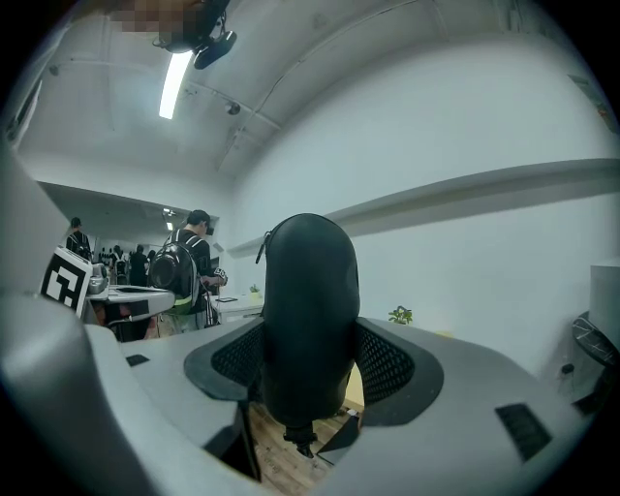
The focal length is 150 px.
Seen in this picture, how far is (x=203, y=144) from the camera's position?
81.46 inches

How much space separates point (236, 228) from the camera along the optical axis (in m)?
2.27

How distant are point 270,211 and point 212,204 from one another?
1.85 metres

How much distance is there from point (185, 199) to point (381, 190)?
320.4cm

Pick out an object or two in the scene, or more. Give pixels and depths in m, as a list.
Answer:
- case (310, 310): 0.096 m

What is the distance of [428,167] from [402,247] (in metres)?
0.48

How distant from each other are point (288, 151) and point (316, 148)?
1.632ft

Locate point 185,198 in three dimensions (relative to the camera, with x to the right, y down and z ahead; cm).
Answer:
(-239.4, -91.8, 222.7)

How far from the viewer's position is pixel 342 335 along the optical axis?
0.10 metres

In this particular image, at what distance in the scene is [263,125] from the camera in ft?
5.75

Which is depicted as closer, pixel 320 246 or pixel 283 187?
pixel 320 246

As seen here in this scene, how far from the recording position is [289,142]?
5.123ft

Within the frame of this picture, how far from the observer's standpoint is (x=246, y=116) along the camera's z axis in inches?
61.76

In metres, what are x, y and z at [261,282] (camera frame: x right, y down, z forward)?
(-0.650, 0.478, 1.834)

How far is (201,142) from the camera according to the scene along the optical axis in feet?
6.59

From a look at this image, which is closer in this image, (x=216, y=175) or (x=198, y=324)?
(x=198, y=324)

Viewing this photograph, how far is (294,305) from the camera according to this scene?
96mm

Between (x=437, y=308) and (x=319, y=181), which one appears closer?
(x=437, y=308)
